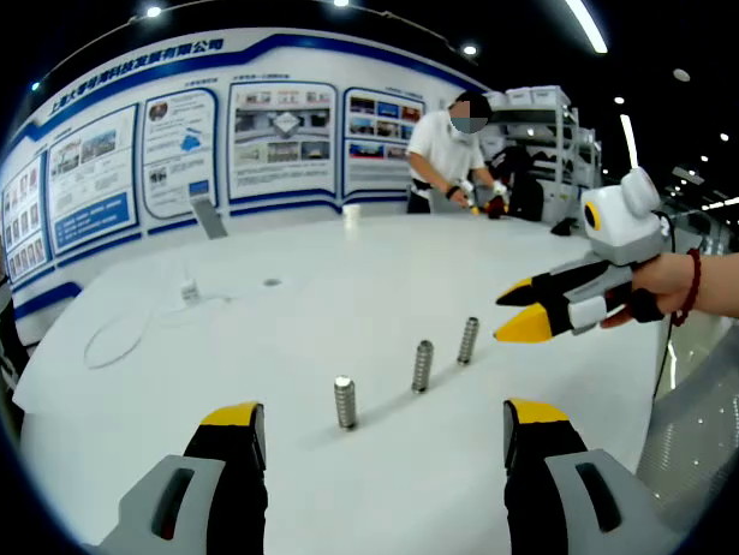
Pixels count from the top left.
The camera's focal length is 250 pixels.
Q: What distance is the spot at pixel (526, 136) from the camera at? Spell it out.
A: two hundred sixty-seven centimetres
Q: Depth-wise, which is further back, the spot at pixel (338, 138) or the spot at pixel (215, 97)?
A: the spot at pixel (338, 138)
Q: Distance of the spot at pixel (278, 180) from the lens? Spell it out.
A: one hundred ninety-six centimetres
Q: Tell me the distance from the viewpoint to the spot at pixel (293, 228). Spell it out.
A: ninety-eight centimetres
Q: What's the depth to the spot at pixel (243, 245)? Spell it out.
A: seventy-six centimetres
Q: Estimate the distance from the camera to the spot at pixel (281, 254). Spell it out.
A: sixty-seven centimetres
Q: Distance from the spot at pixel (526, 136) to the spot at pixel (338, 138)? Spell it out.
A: two hundred sixty-five centimetres
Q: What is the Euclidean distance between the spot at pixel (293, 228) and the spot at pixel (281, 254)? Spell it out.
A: thirty-four centimetres
